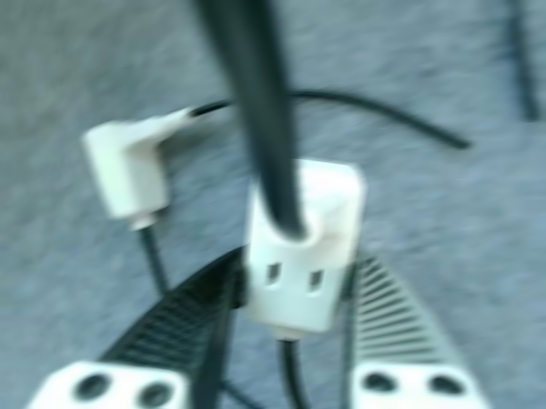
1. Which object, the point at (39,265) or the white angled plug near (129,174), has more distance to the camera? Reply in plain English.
The point at (39,265) is further.
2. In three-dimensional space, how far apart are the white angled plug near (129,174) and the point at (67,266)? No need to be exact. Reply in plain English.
About 11cm, straight-line.
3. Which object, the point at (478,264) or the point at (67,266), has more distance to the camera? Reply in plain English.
The more distant is the point at (67,266).
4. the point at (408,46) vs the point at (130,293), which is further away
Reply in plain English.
My answer is the point at (130,293).
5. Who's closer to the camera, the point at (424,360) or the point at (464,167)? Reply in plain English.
The point at (424,360).
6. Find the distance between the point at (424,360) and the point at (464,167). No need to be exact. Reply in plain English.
Close to 10cm.
